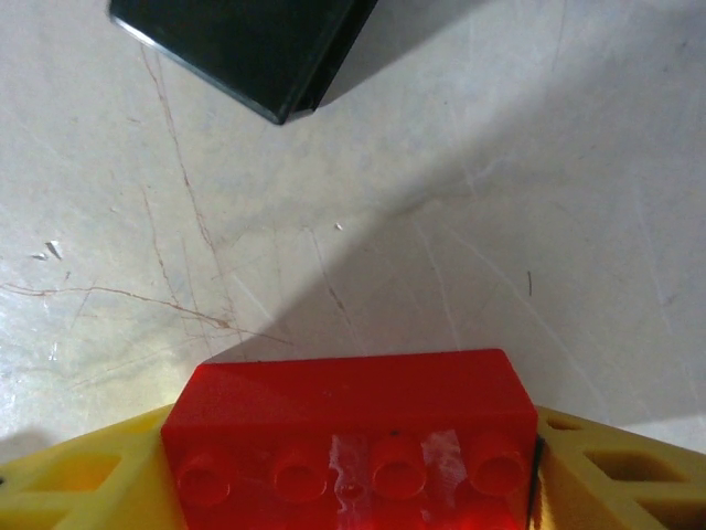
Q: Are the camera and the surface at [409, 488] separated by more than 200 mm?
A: no
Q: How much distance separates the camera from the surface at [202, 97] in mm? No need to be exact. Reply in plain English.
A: 72 mm or so.
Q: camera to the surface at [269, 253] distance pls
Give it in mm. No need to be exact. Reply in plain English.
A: Depth: 81 mm.
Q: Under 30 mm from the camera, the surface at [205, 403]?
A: no
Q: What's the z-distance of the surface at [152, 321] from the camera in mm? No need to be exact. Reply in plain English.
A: It's roughly 87 mm from the lens.
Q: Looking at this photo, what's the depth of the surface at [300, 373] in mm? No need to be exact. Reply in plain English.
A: Around 85 mm.
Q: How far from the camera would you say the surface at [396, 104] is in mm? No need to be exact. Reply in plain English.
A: Roughly 72 mm from the viewpoint.
